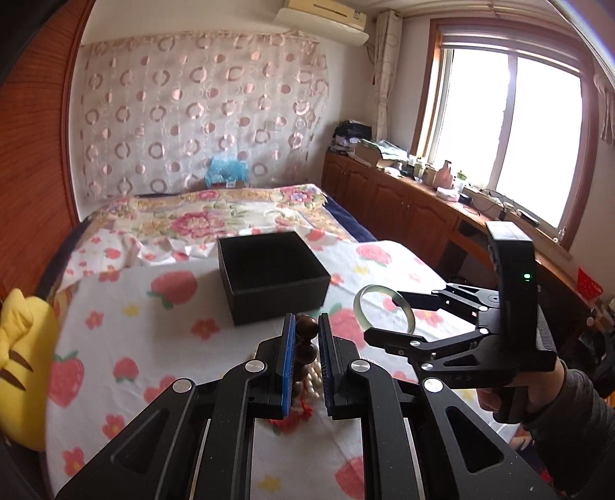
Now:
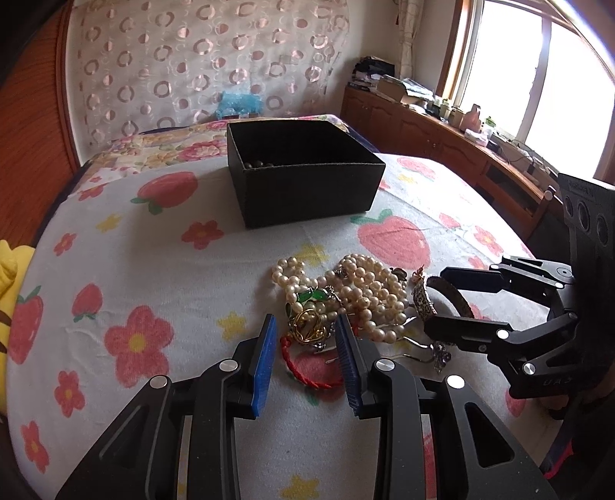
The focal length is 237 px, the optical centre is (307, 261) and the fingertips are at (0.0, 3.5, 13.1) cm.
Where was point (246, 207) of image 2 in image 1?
[234, 314]
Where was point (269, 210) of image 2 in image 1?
[249, 315]
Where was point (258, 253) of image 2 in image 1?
[243, 344]
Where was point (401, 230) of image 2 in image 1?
[346, 321]
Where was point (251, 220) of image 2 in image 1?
[238, 321]
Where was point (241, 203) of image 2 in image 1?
[230, 307]
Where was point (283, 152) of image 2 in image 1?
[259, 264]
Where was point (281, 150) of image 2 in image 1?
[258, 263]
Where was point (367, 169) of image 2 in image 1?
[316, 284]
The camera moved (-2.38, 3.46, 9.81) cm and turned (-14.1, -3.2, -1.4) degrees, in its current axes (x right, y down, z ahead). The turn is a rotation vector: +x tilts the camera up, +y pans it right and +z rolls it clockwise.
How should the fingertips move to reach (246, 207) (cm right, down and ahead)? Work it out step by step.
Match in image 1: (234, 314)
Lens distortion: too large to triangulate
Estimated depth: about 17.4 cm
Right of the camera: about -4.6 cm
Down from the camera: about -4.2 cm
From the fingertips = (right, down, depth) - fingertips = (-4.6, -4.2, 17.4) - (0.0, 3.5, 13.1) = (-4.6, -7.7, 4.3) cm
Between the fingers? no
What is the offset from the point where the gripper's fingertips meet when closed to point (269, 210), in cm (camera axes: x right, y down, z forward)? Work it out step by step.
Match in image 1: (249, 315)
Lens distortion: too large to triangulate
Estimated depth: about 18.5 cm
Right of the camera = (x - centre x) * depth / focal length = (269 - 307) * 18.5 / 237 = -3.0 cm
Down from the camera = (y - centre y) * depth / focal length = (210 - 261) * 18.5 / 237 = -4.0 cm
From the fingertips = (right, down, depth) - fingertips = (-3.0, -4.0, 18.5) - (0.0, 3.5, 13.1) = (-3.0, -7.5, 5.4) cm
Between the fingers? no
